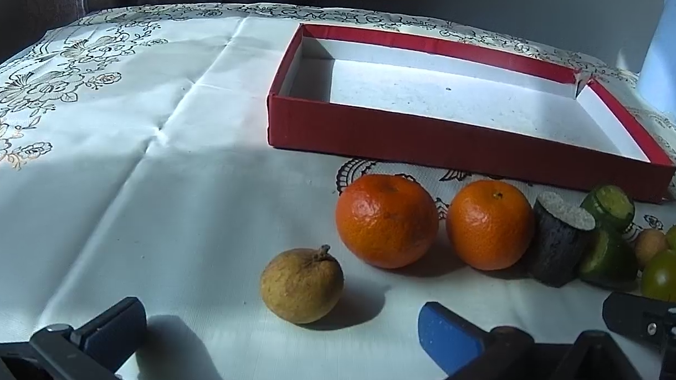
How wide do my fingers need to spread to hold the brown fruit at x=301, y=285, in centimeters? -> 3.0 centimeters.
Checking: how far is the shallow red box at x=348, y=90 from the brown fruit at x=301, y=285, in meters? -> 0.220 meters.
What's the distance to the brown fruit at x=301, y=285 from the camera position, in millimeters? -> 143 millimeters.
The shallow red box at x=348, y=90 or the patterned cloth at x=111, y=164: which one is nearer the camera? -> The patterned cloth.
